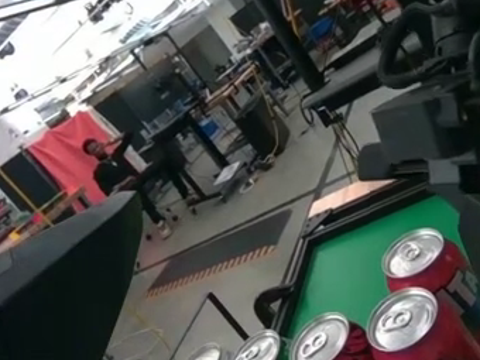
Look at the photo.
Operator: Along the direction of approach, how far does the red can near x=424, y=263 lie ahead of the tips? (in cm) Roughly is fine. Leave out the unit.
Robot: 20
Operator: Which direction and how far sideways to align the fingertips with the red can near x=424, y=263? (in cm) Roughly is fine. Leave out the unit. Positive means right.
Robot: 11
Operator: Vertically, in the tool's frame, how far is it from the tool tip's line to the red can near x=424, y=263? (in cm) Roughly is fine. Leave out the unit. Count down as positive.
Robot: 16
